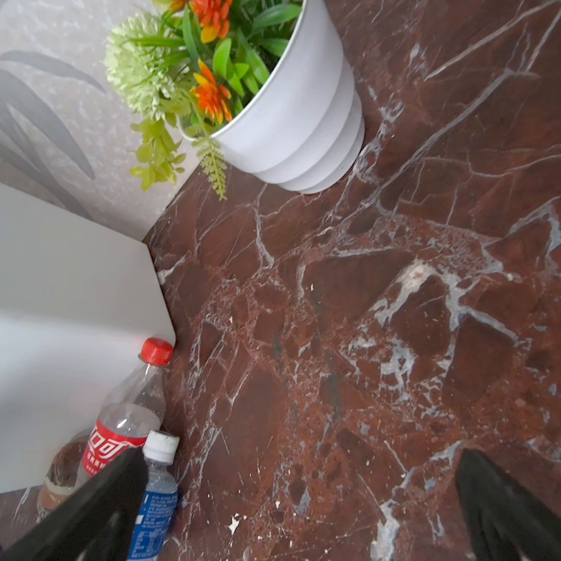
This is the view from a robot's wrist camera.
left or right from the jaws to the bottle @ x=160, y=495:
left
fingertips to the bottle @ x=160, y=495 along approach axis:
11.4 centimetres
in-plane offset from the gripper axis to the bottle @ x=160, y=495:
left by 12.1 centimetres / down by 20.2 centimetres
